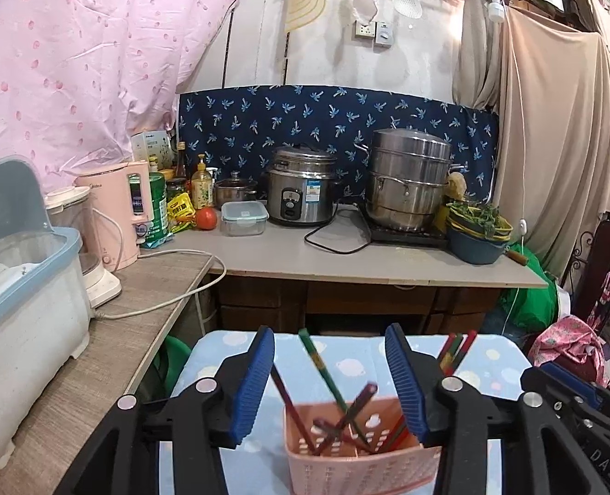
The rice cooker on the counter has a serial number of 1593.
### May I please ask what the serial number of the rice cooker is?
The rice cooker's serial number is 1593.

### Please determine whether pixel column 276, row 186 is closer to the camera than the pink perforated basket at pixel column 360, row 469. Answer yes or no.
no

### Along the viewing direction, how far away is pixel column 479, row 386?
38 cm

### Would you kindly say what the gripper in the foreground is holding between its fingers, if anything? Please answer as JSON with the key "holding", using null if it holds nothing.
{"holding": null}

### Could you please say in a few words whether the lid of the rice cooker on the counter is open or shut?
It is shut.

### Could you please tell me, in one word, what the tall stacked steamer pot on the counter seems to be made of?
Metal

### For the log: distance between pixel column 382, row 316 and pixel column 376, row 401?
81 cm

